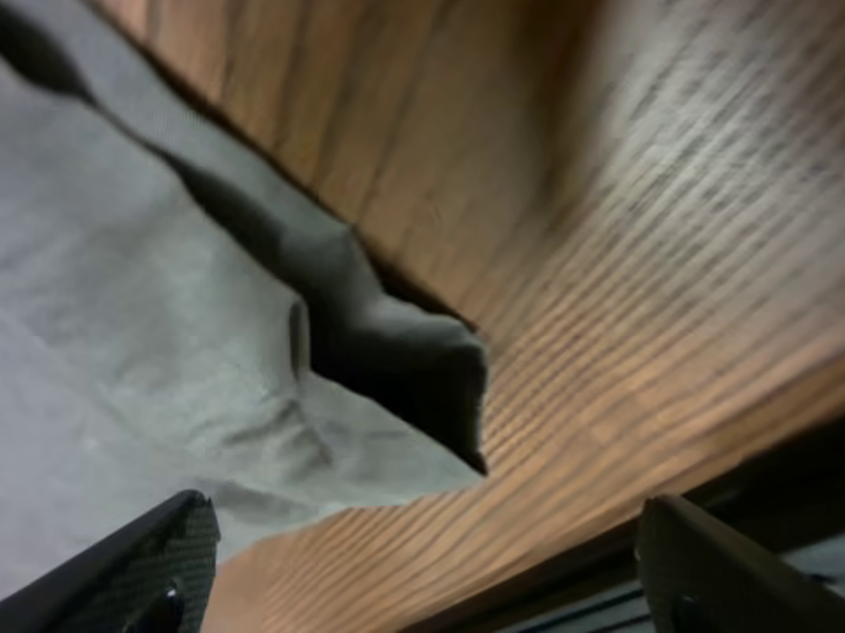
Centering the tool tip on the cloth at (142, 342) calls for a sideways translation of 0.06 m to the left.
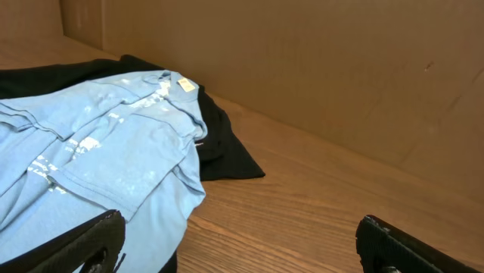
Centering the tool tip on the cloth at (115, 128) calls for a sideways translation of 0.17 m to the left.
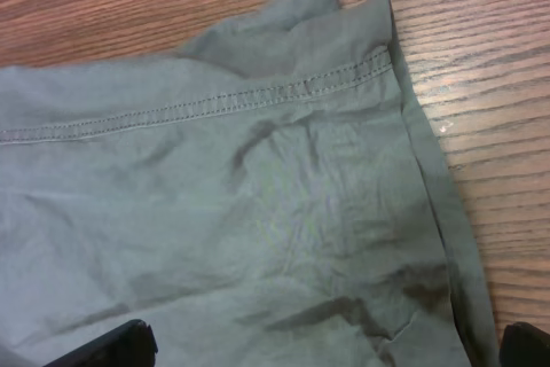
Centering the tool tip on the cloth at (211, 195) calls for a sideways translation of 0.08 m to the left.
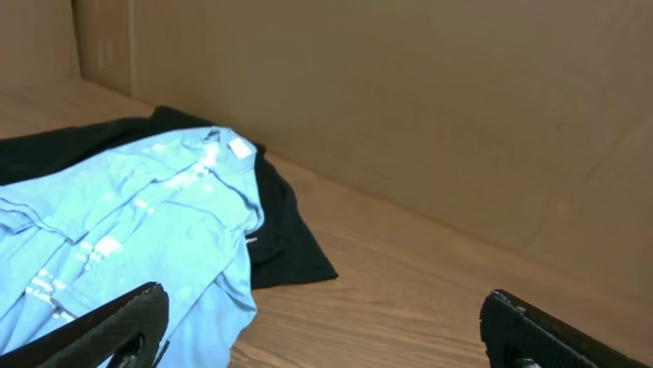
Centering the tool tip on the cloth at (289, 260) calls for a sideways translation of 0.05 m to the left.
